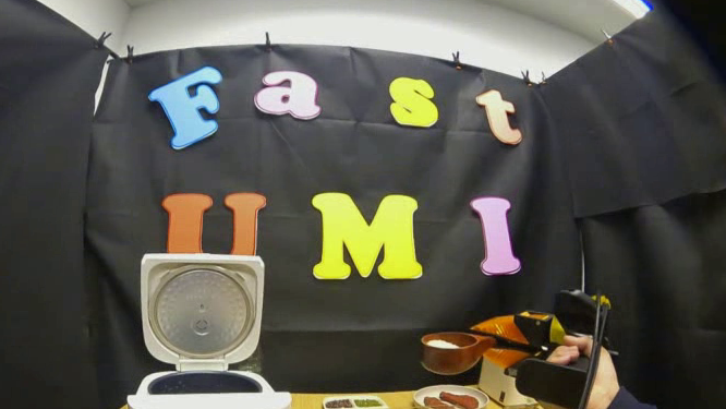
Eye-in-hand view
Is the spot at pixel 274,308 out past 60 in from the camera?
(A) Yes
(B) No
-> (B)
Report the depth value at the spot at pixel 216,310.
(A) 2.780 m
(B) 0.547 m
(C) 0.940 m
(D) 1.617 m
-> (B)
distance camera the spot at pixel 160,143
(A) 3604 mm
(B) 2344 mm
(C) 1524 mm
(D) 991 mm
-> (D)
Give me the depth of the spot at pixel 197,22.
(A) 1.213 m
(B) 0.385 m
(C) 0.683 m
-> (A)
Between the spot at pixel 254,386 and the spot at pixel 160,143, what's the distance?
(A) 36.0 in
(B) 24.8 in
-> (A)
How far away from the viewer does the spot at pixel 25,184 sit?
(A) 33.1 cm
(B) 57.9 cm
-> (B)
